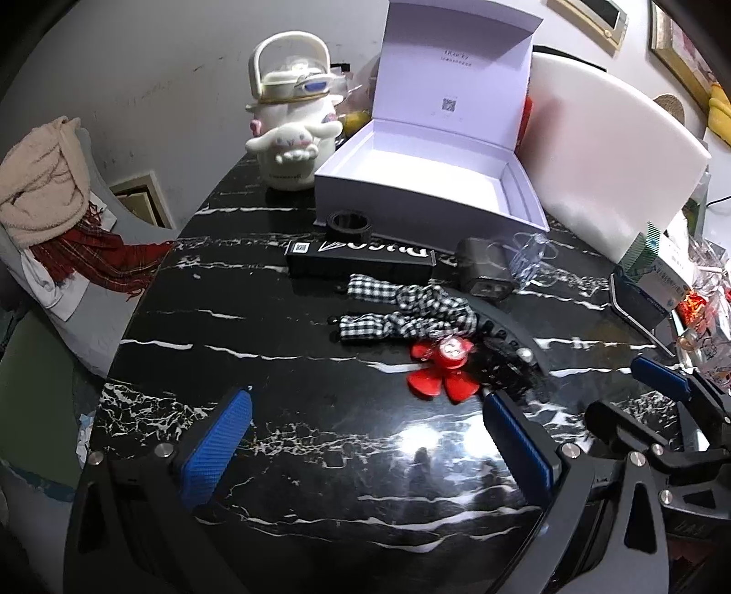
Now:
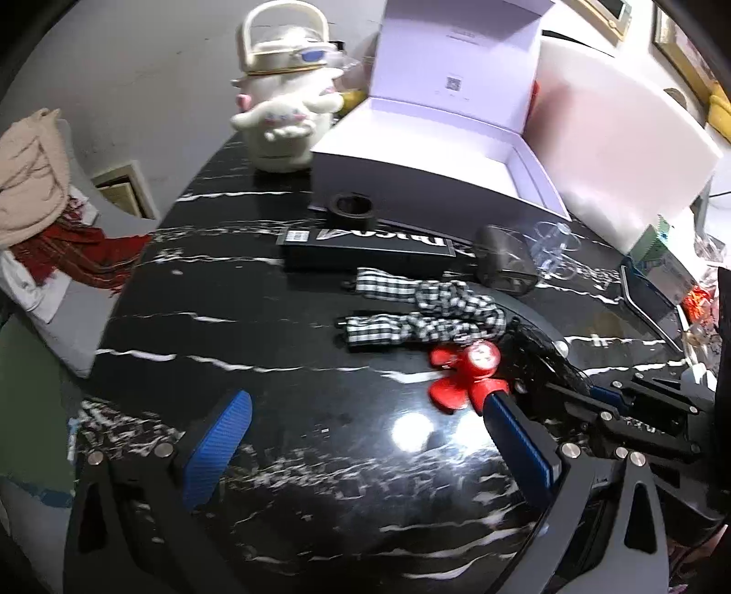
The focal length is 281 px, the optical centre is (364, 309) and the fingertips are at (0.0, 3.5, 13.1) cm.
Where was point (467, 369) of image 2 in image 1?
[440, 360]
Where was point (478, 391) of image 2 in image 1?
[452, 381]
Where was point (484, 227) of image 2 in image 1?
[465, 239]
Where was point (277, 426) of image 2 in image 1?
[276, 404]
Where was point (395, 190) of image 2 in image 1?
[387, 208]
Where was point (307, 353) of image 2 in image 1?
[305, 345]
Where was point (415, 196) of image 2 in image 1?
[404, 213]
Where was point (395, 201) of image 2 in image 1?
[388, 217]
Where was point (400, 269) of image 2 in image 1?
[386, 276]
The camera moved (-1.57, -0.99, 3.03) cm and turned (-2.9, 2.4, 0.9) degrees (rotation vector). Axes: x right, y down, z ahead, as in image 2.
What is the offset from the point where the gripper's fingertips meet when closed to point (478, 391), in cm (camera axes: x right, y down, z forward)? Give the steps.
Match in image 1: (452, 381)
Lens distortion: too large to triangulate
Depth by eye ≈ 14.7 cm
Right of the camera ≈ 6.6 cm
Down from the camera ≈ 4.8 cm
From the fingertips = (right, down, depth) - fingertips = (6.6, 4.8, 14.7) - (0.0, 3.5, 13.1) = (6.6, 1.3, 1.6) cm
If I closed now, would that point be between the fingertips? no
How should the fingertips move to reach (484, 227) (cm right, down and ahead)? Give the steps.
Match in image 1: (465, 239)
Lens distortion: too large to triangulate
Depth by eye ≈ 19.3 cm
Right of the camera ≈ 9.1 cm
Down from the camera ≈ -6.2 cm
From the fingertips = (right, down, depth) - fingertips = (9.1, -6.2, 19.3) - (0.0, 3.5, 13.1) = (9.1, -9.7, 6.2) cm
If I closed now, would that point be between the fingertips? no
